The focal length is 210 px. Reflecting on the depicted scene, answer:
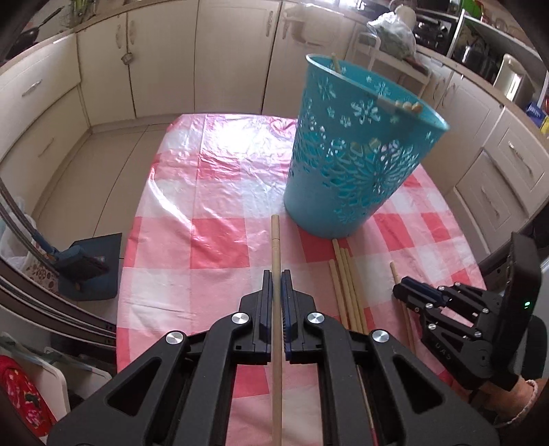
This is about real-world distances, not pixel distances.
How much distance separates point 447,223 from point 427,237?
0.283 ft

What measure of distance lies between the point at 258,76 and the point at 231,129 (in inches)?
31.37

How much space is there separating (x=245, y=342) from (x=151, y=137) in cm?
118.7

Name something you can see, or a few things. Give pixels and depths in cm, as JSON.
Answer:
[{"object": "teal plastic basket", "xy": [357, 164], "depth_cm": 13.3}, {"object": "tabletop", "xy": [213, 247], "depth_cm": 19.1}]

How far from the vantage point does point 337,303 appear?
17.8cm

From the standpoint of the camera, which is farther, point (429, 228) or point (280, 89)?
point (280, 89)

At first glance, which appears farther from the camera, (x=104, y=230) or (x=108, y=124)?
(x=108, y=124)

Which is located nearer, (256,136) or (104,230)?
(256,136)

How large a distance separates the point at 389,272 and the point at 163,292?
0.231 m

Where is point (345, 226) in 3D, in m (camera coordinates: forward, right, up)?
(0.200, 0.071, -0.004)

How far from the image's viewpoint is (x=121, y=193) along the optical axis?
70.3 cm

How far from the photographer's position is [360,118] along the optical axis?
0.107 m

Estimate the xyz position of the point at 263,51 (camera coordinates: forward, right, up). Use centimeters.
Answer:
(74.5, -4.4, 80.0)

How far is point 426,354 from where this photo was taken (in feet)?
0.491

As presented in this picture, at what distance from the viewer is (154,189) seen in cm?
21.2

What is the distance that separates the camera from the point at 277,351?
4.06 inches

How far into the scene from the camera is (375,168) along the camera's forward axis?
0.428 ft

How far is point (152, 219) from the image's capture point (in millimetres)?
192
